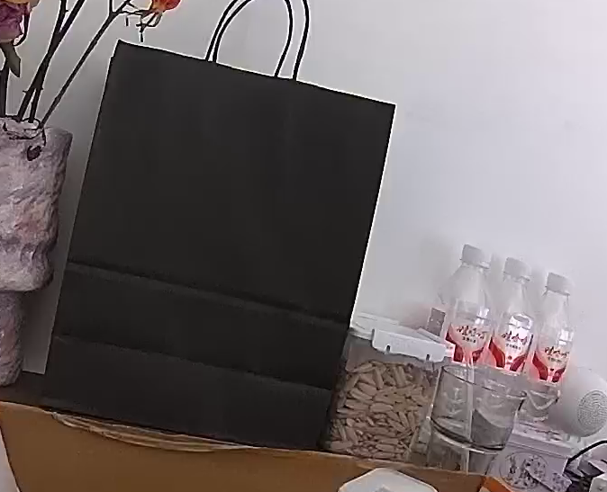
[request] distance the surface at (x=443, y=215) and the surface at (x=493, y=459)
[reply] Roughly 26.4 cm.
[request] Between the surface at (x=219, y=231) and the surface at (x=533, y=318), what's closest to the camera?
[reply] The surface at (x=219, y=231).
[request] camera to the surface at (x=493, y=459) distance pls
[reply] Roughly 61.5 cm.
[request] how far away is the surface at (x=401, y=119) from the surface at (x=312, y=204)
[reply] Roughly 19.3 cm.
